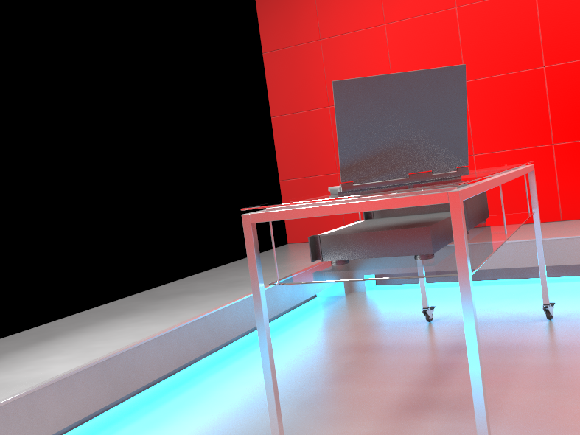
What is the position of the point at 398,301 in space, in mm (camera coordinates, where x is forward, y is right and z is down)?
(3635, 599, 467)

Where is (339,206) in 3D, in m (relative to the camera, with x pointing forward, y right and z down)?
(1.55, 0.12, -0.03)

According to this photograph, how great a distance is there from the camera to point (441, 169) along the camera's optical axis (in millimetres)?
1714

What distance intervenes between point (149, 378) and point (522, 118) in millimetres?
3085

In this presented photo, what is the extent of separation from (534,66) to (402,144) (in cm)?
297

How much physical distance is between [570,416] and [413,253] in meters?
0.62

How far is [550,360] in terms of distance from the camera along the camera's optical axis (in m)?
2.31

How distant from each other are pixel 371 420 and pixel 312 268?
49 cm

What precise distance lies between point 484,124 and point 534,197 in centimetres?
172

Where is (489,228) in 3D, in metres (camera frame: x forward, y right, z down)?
(2.34, 0.71, 0.04)

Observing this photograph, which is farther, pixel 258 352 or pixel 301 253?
pixel 301 253

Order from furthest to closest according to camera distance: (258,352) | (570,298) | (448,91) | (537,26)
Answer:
(537,26) > (570,298) > (258,352) > (448,91)

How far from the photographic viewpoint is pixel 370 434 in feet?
6.13

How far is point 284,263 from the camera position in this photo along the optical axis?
3963 millimetres

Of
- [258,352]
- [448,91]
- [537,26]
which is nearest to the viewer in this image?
[448,91]

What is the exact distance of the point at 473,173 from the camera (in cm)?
206

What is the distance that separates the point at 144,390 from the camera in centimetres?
258

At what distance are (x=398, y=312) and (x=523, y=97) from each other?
1.83 m

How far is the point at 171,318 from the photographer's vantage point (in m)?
2.67

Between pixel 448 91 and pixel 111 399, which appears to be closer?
pixel 448 91

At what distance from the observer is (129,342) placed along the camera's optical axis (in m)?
2.32

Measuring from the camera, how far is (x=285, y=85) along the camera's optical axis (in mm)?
5015

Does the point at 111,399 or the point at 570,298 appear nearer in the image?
the point at 111,399
